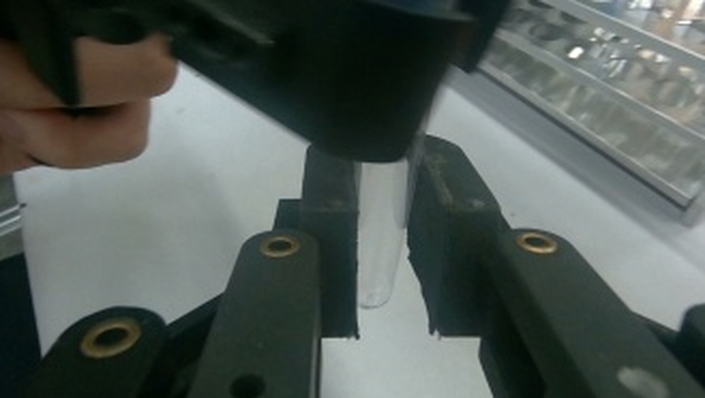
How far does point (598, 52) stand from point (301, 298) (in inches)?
8.45

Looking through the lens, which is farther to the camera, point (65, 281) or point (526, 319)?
point (65, 281)

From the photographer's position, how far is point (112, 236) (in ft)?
0.779

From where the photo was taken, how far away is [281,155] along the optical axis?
10.41 inches

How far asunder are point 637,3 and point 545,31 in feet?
0.145

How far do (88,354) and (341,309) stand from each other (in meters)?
0.038

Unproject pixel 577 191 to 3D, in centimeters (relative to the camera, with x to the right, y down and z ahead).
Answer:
(11.0, -0.4, 22.9)

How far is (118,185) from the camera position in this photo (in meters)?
0.261

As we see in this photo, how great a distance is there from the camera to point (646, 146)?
215mm

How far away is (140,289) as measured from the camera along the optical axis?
0.707ft

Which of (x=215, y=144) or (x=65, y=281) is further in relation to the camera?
(x=215, y=144)

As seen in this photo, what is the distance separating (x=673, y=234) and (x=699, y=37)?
0.084m

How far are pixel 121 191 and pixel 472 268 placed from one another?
9.21 inches

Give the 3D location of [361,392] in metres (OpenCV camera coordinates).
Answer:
(0.003, 0.073, 0.177)

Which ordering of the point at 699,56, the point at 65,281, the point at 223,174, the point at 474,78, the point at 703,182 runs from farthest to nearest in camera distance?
the point at 474,78 → the point at 223,174 → the point at 65,281 → the point at 703,182 → the point at 699,56

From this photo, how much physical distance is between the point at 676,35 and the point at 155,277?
246mm

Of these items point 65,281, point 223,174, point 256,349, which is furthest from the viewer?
point 223,174

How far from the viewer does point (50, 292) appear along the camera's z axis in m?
0.220

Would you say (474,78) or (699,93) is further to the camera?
(474,78)

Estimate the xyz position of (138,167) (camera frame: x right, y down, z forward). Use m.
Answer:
(-0.125, -0.018, 0.268)

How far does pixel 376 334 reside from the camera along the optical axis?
0.192 m

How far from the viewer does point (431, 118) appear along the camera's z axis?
0.273m

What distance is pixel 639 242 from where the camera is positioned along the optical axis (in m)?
0.207
